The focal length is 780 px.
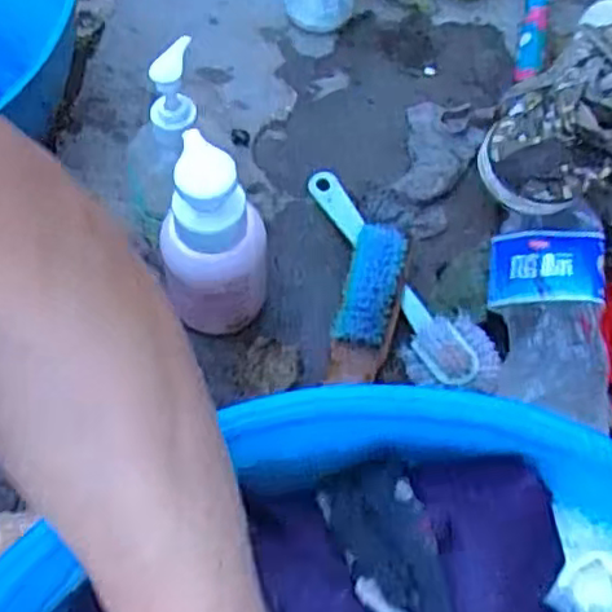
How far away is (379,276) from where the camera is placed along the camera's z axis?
537 millimetres

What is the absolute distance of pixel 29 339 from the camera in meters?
0.207

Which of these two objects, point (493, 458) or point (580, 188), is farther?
point (580, 188)

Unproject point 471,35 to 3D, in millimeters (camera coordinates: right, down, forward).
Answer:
(155, -255, 721)

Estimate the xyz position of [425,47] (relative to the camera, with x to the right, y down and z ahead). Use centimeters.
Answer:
(10.9, -23.9, 70.6)

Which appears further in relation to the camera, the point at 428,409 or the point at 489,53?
the point at 489,53

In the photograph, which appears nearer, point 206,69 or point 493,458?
point 493,458

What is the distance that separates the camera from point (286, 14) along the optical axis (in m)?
0.683

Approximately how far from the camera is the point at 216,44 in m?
0.706

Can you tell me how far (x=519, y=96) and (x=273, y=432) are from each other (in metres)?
0.308

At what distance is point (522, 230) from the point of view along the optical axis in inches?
21.02

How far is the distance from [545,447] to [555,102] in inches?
10.06

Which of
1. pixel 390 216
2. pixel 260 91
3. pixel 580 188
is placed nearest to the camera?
pixel 580 188

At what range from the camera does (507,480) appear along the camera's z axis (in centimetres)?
34.8

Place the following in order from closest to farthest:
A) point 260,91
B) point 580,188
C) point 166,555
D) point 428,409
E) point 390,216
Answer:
point 166,555
point 428,409
point 580,188
point 390,216
point 260,91

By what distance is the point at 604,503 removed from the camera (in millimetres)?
366

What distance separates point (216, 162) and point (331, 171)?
0.198m

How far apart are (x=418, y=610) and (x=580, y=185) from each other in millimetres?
284

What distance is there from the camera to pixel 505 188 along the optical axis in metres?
0.505

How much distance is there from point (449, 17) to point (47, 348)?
624mm

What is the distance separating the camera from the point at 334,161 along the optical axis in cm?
62.9

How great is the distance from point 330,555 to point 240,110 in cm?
43.3

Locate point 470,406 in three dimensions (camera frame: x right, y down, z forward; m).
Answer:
(0.071, 0.043, 0.348)
